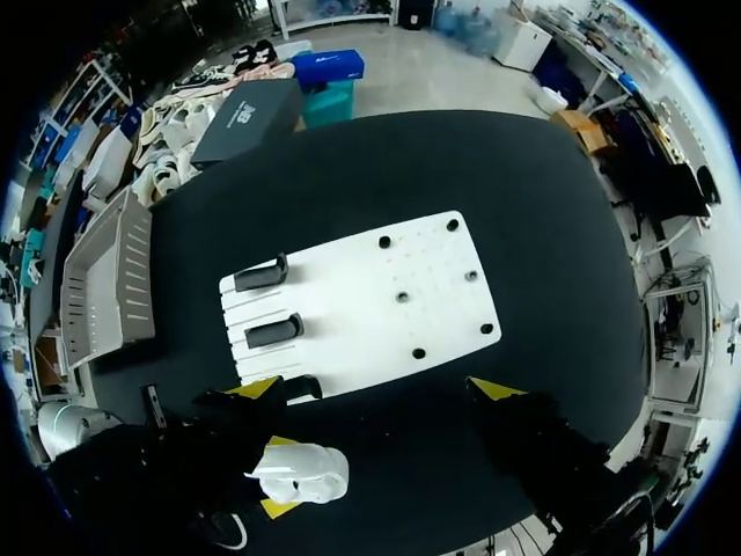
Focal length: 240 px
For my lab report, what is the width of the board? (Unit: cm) 16.0
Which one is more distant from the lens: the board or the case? board
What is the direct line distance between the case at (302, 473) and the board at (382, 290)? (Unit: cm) 19.0
